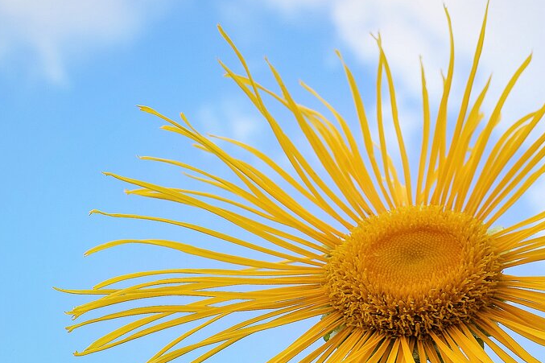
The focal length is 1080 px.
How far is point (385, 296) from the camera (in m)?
0.152
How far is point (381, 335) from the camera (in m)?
0.151
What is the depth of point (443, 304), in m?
0.153
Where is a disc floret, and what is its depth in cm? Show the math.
Location: (413, 271)
Opposite edges: (326, 285), (500, 260)
Size in pixels = sqrt((500 - 326)^2 + (285 - 260)^2) = 176 px
Actual size: about 2.5 cm
Depth = focal length * actual size / size in pixels = 1080 * 2.5 / 176 = 15.3 cm
